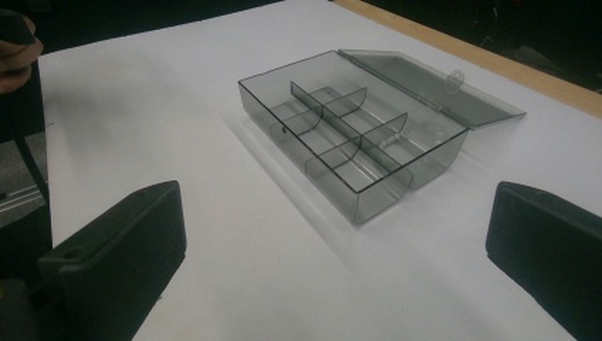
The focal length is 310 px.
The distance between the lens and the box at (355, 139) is 11.2in.
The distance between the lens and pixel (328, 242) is 9.1in.
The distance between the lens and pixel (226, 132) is 12.8in.
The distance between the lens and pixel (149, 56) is 18.0in.
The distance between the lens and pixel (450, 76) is 15.0in.
